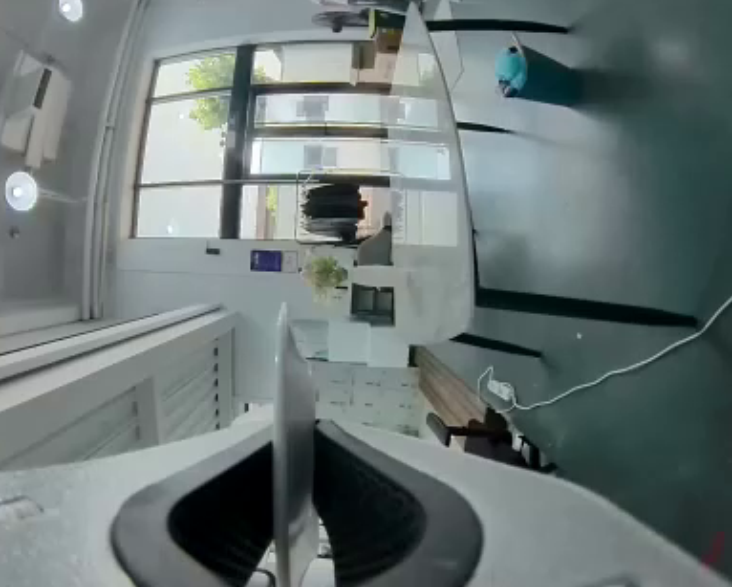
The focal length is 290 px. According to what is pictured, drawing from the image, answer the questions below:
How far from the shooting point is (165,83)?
11.756ft

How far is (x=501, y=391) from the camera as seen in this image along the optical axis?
1572mm

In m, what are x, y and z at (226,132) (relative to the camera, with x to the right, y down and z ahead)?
(-2.090, -2.531, 3.776)

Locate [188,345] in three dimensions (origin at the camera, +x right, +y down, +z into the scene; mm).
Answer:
(-1667, 514, 2398)

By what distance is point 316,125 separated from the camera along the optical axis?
13.072ft

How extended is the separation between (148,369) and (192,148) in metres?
3.774

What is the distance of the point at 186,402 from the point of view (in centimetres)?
291.5

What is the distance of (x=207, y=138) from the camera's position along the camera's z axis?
3.798 m

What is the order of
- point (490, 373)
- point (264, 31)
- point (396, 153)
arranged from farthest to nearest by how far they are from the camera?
point (264, 31), point (490, 373), point (396, 153)

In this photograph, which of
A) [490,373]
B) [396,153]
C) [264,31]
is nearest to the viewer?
[396,153]

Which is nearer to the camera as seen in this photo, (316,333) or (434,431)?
(434,431)

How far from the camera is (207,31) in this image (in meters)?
3.282

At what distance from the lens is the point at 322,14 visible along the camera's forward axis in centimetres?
337.4

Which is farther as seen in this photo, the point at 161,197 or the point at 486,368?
the point at 161,197

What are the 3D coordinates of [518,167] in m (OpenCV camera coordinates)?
(0.814, -0.636, 1.396)

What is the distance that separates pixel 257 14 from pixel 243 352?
18.217ft

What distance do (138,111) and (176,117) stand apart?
0.703 metres

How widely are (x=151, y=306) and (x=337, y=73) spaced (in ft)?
15.626

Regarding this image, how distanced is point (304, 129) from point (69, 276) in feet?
15.320

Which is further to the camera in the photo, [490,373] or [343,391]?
[343,391]

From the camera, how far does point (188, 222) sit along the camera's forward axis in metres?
3.888

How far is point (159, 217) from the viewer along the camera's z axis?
3828 mm

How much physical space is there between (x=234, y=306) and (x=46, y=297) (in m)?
3.405
